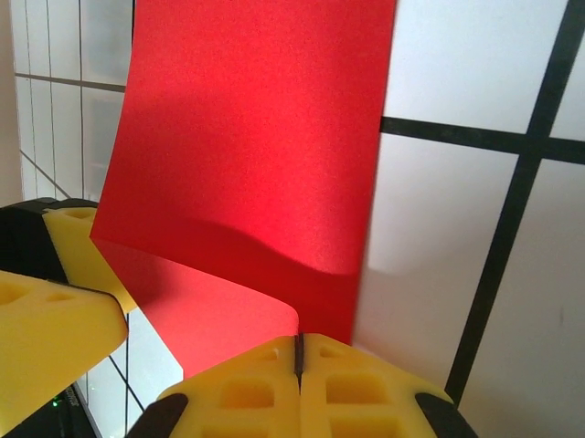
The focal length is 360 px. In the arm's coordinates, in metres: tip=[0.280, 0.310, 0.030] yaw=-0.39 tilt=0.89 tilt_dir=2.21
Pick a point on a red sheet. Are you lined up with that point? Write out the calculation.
Red sheet: at (240, 178)
Where the gripper would land if lowered straight down: (341, 338)
Error right in the picture ≈ -0.032 m
Error up in the picture ≈ 0.047 m
Picture right, in the arm's axes = (cos(yaw), sin(yaw)) = (cos(-0.39), sin(-0.39)) = (0.925, -0.380)
Picture up, in the arm's axes = (-sin(yaw), cos(yaw)) = (0.380, 0.925)
Move = error right * picture right + error up * picture up = -0.032 * (0.925, -0.380) + 0.047 * (0.380, 0.925) = (-0.012, 0.056) m
New position = tip + move = (0.280, 0.310) + (-0.012, 0.056) = (0.268, 0.366) m
Length of the move = sqrt((-0.012)^2 + 0.056^2) = 0.057 m
Lined up (within 0.02 m)? 0.057 >= 0.02, so no
